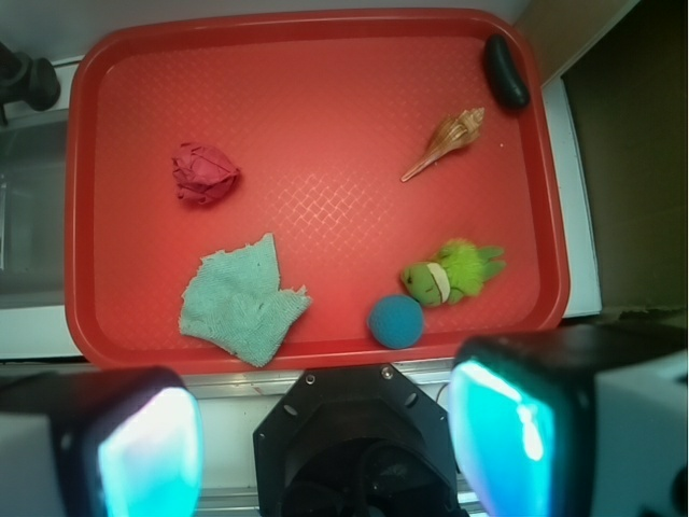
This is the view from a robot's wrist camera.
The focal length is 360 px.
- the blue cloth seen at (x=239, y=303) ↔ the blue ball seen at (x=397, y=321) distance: 119 mm.
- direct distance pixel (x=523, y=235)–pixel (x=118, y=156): 350 mm.
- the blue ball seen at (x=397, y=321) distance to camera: 265 mm.
